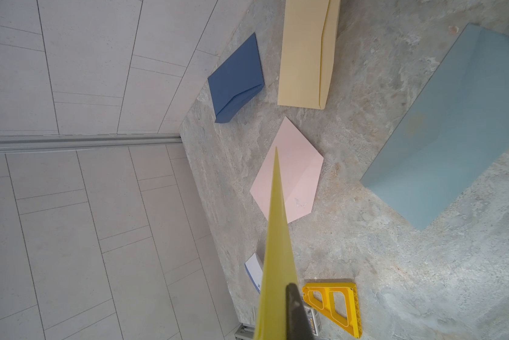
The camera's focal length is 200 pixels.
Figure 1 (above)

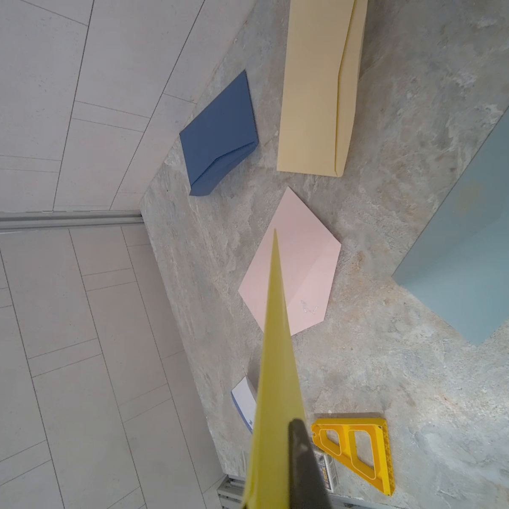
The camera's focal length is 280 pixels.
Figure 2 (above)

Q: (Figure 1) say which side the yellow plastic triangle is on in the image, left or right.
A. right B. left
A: A
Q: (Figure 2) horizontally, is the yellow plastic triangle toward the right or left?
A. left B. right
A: B
